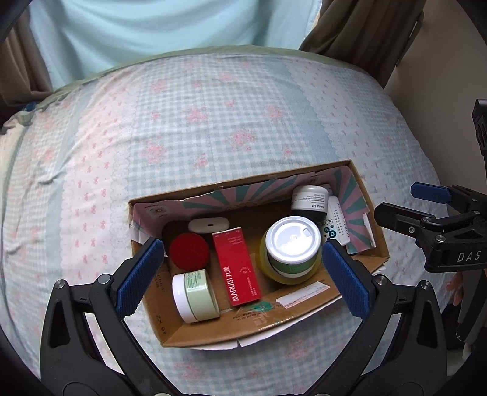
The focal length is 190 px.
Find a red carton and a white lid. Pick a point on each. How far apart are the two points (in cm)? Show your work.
Red carton: at (236, 264), depth ≈ 23.1 cm
White lid: at (293, 239), depth ≈ 21.6 cm
Gap in the image plane ≈ 7.9 cm
Depth gap = 23.1 - 21.6 = 1.5 cm
Straight-line distance = √(gap in the image plane² + depth gap²) = √(7.9² + 1.5²) = 8.0 cm
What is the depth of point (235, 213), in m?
0.29
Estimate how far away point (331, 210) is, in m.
0.27
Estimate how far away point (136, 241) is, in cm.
17.7
